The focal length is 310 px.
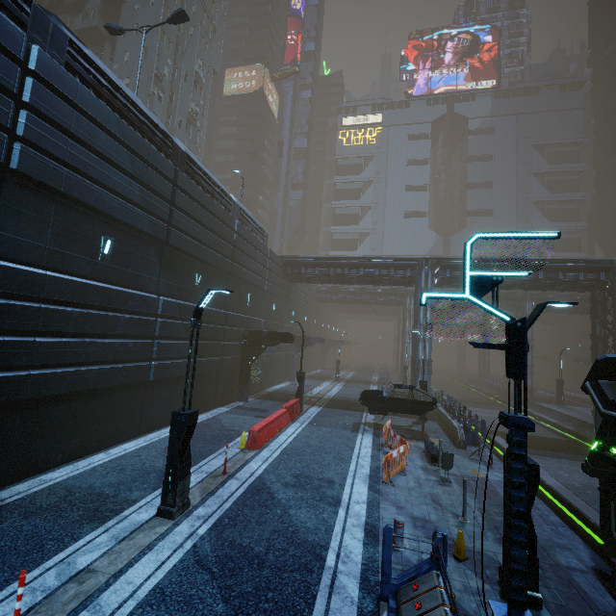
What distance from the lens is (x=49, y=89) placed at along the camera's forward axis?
884 cm

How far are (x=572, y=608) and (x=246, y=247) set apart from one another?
20.7 meters

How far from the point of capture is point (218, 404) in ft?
62.9

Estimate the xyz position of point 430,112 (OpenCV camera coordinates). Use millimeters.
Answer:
(27293, -43562, 68500)

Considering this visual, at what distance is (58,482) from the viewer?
28.6 ft

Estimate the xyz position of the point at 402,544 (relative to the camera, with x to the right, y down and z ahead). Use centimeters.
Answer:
(218, 543, 708)

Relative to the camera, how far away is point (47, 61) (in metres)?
8.58

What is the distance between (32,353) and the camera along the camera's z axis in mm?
8562

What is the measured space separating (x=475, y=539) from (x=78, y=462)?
1189cm

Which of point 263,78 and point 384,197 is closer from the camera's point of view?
point 263,78

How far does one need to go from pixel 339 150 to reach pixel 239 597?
3132 inches

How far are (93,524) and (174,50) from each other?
144 ft

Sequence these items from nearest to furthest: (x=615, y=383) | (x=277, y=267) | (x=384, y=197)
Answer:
(x=615, y=383) < (x=277, y=267) < (x=384, y=197)

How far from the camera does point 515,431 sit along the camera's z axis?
484 centimetres

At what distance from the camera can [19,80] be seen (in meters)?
7.99

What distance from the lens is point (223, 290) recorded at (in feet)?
25.8

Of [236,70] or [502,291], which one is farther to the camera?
[236,70]

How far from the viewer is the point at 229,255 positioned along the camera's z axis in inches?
753

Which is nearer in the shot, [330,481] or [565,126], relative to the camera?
[330,481]

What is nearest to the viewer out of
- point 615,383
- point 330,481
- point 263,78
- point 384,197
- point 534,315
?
point 534,315

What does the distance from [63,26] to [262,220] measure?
53303 mm

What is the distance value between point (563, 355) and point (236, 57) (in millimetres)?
82246

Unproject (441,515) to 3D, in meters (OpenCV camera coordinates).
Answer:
(3.68, 5.72, 8.50)
